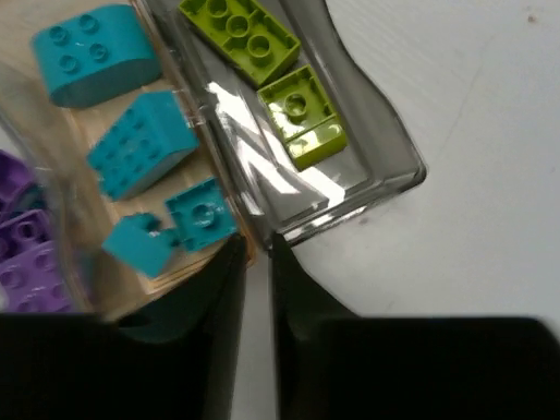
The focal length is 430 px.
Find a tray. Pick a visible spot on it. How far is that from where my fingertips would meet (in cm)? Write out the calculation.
Where the fingertips would meet: pixel (257, 244), depth ≈ 14.9 cm
Tray: pixel (295, 203), depth ≈ 25.0 cm
Ahead = object depth - fingertip depth = 25.0 - 14.9 = 10.1 cm
Right of the fingertips ≈ 1.8 cm
Down from the fingertips ≈ -1.2 cm
Distance = sqrt(ahead^2 + right^2 + down^2) = sqrt(10.1^2 + 1.8^2 + (-1.2)^2) = 10.3 cm
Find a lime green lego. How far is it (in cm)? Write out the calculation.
Pixel: (226, 14)
Opposite edges: (219, 52), (261, 6)
Span in pixels = sqrt((261 - 219)^2 + (52 - 6)^2) = 62 px
Actual span ≈ 3.4 cm
Depth = focal length * actual span / span in pixels = 430 * 3.4 / 62 = 23.6 cm
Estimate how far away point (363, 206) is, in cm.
18.9
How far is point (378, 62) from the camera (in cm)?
25.3
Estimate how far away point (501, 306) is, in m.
0.246
